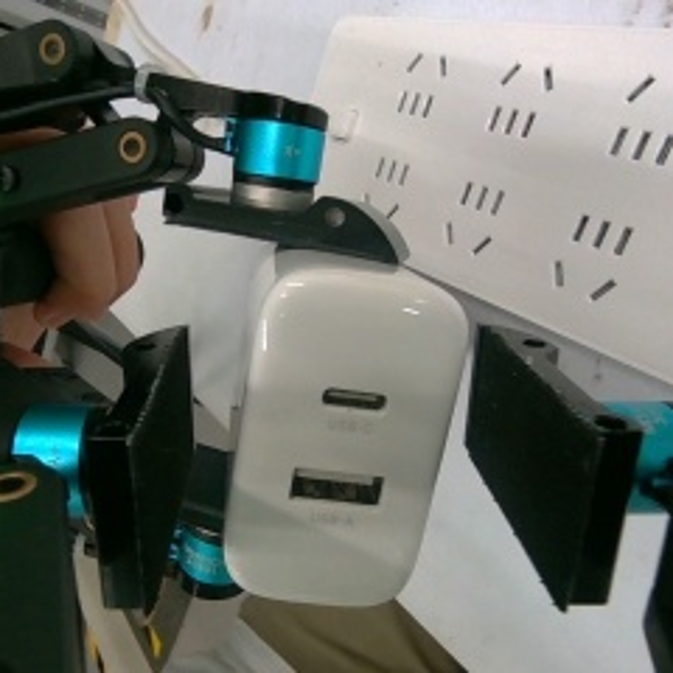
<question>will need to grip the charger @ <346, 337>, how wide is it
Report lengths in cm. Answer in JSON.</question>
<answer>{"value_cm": 2.2}</answer>
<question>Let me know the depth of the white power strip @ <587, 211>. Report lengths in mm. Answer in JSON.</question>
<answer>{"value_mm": 174}</answer>
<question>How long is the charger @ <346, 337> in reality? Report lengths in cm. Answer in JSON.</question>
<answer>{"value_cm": 3.9}</answer>
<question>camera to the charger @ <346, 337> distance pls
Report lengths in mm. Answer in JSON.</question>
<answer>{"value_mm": 63}</answer>
